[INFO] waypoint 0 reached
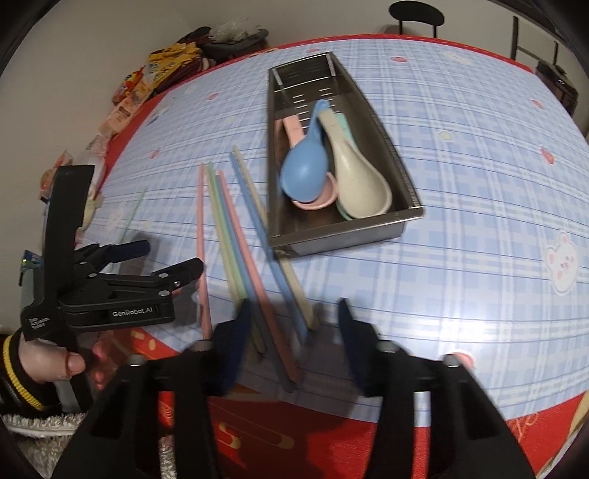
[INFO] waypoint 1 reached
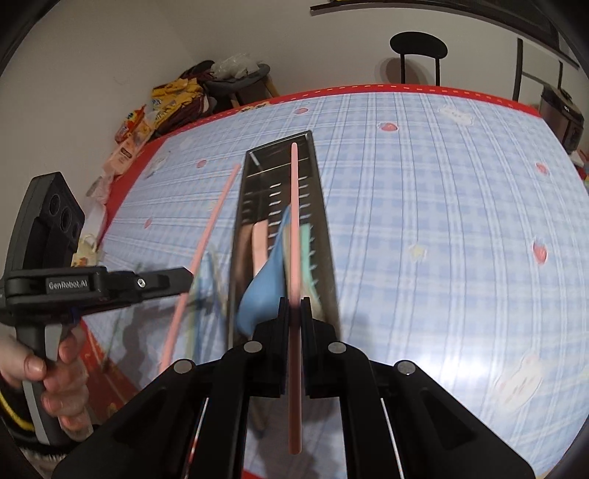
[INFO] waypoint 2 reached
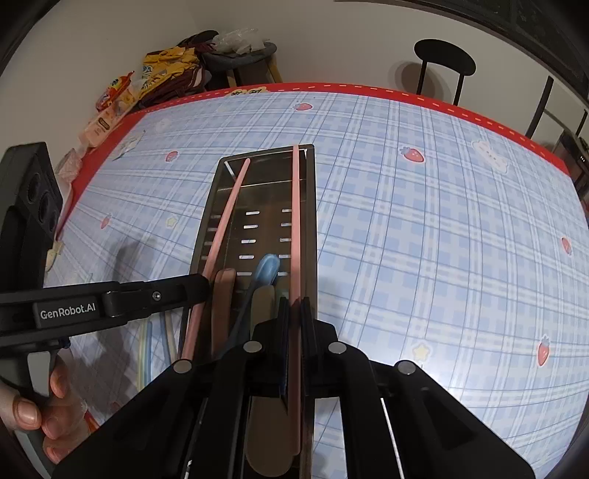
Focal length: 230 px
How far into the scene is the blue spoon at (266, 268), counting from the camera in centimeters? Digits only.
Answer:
17
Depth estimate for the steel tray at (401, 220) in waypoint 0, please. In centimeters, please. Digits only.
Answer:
12
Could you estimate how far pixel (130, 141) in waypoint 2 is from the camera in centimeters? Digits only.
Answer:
40
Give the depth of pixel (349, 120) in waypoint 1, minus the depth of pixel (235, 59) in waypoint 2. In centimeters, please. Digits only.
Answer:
-35
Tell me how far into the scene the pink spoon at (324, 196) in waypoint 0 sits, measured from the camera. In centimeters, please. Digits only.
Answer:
17
